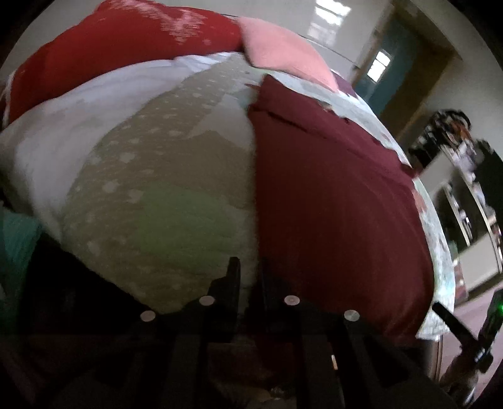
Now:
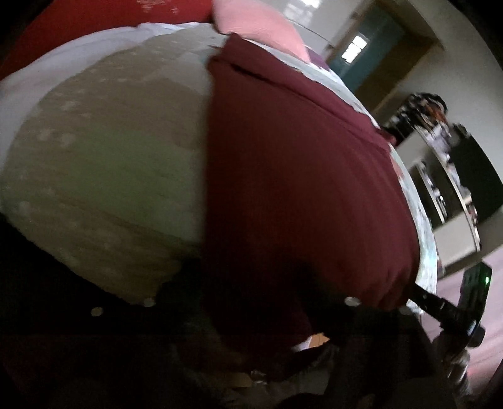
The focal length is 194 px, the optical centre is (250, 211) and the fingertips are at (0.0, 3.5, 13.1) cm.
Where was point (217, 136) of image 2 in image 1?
[263, 196]
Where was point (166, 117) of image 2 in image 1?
[219, 175]
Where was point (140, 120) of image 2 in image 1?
[198, 180]
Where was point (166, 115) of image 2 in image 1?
[220, 174]
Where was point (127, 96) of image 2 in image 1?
[181, 152]
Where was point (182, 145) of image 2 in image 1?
[236, 205]
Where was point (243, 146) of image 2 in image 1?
[285, 206]
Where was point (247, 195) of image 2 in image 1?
[288, 250]
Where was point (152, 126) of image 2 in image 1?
[209, 186]
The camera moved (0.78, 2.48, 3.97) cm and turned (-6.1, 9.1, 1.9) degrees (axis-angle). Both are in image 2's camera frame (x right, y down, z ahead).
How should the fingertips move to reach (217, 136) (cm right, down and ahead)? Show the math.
In image 1: (263, 196)
Lens distortion: too large to triangulate
Estimated depth ~ 13.7 cm
Right of the camera ~ -2.5 cm
Down from the camera ~ -5.7 cm
Offset = (right, down, depth) - fingertips = (-2.5, -5.7, 13.7) - (0.0, 3.5, 13.1) = (-2.5, -9.2, 0.6) cm
Would the fingertips close on that exact spot? no
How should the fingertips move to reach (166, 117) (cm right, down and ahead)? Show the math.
In image 1: (219, 175)
Lens distortion: too large to triangulate
Estimated depth ~ 13.2 cm
Right of the camera ~ -6.8 cm
Down from the camera ~ -7.6 cm
Offset = (right, down, depth) - fingertips = (-6.8, -7.6, 13.2) - (0.0, 3.5, 13.1) = (-6.8, -11.1, 0.1) cm
Would the fingertips close on that exact spot? no
